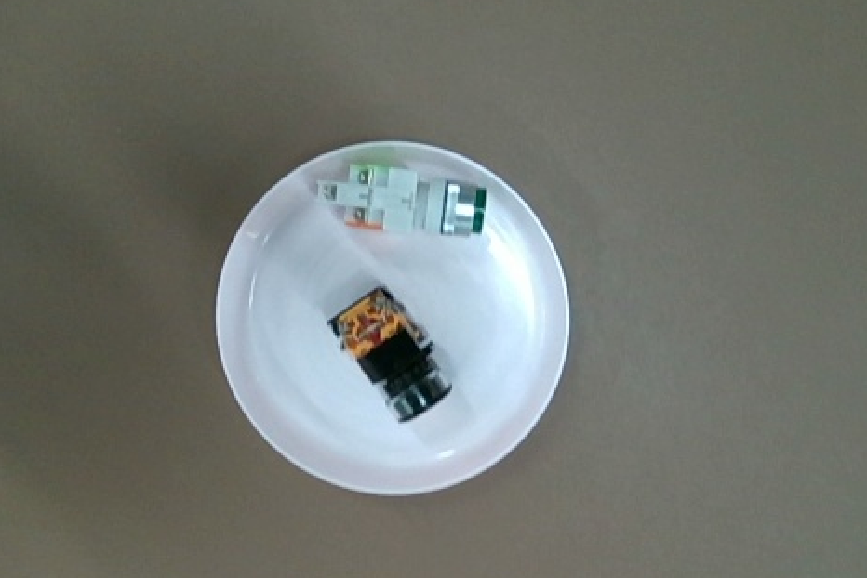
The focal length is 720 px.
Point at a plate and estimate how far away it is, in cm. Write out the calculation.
Pixel: (490, 298)
Edge pixels: (216, 317), (570, 317)
Size in the image = 570 − 216 = 354 px
Real size ≈ 18.5 cm
Depth = focal length × real size ÷ size in the image = 720 × 18.5 ÷ 354 = 37.6 cm
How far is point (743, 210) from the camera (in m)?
0.363
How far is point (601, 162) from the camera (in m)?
0.366
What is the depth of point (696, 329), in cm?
37.6
